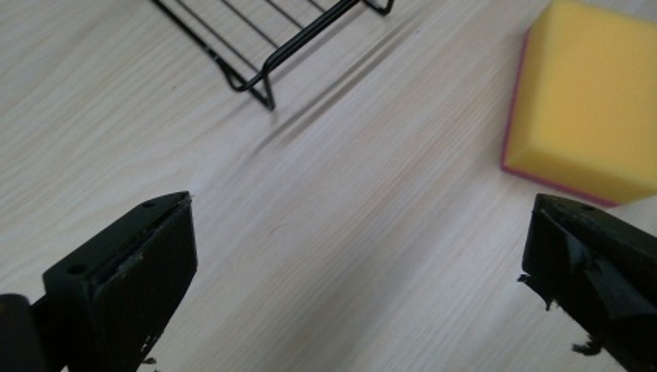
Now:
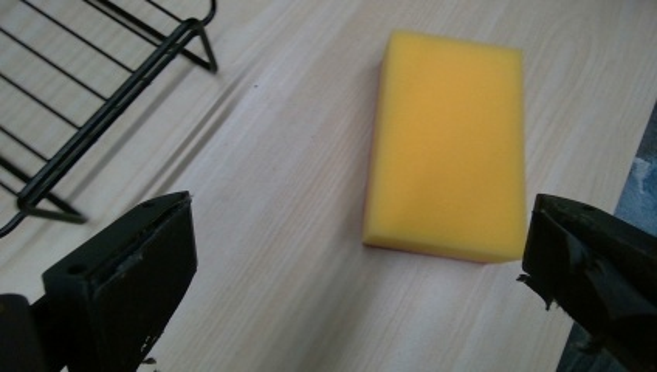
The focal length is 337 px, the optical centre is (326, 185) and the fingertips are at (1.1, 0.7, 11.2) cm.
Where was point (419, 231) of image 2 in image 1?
[570, 152]
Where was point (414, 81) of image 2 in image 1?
[571, 38]
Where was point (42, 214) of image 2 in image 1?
[253, 91]
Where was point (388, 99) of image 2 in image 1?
[547, 49]
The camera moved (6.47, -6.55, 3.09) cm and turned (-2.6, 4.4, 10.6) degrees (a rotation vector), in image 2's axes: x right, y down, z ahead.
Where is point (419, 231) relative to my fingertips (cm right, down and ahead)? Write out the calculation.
In image 1: (570, 152)
Lens distortion: small
Without the rotation = (570, 152) rotated by (2.6, -4.4, -10.6) degrees = (523, 98)
Shift in y = 98 - 231 = -133 px
Pixels from centre = 98 - 185 = -87 px
Depth = (focal length × move down - pixels from centre × move ahead) / shift = (337 × (-6.55) - (-87) × 3.09) / (-133) = (-2207.35 - (-268.83)) / (-133) = -1938.52 / (-133) = 14.6 cm
Right of the camera = (x - centre x) × depth / focal length = (419 - 326) × 14.6 / 337 = 4.0 cm
Down from the camera = (y - centre y) × depth / focal length = (231 - 185) × 14.6 / 337 = 2.0 cm
Offset = (right, down, depth) - fingertips = (4.0, 2.0, 14.6) - (1.1, 0.7, 11.2) = (2.9, 1.3, 3.4) cm
Between the fingers? no
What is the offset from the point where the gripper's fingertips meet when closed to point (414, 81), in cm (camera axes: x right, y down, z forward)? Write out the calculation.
In image 1: (571, 38)
Lens distortion: small
Without the rotation = (571, 38) rotated by (2.6, -4.4, -10.6) degrees = (508, -13)
Shift in x = 508 - 414 = 94 px
Pixels from centre = 508 - 326 = 182 px
Depth = (focal length × move right - pixels from centre × move ahead) / shift = (337 × 6.47 - 182 × 3.09) / 94 = (2180.39 - 562.38) / 94 = 1618.01 / 94 = 17.2 cm
Right of the camera = (x - centre x) × depth / focal length = (414 - 326) × 17.2 / 337 = 4.5 cm
Down from the camera = (y - centre y) × depth / focal length = (81 - 185) × 17.2 / 337 = -5.3 cm
Offset = (right, down, depth) - fingertips = (4.5, -5.3, 17.2) - (1.1, 0.7, 11.2) = (3.4, -6.0, 6.0) cm
Between the fingers? no
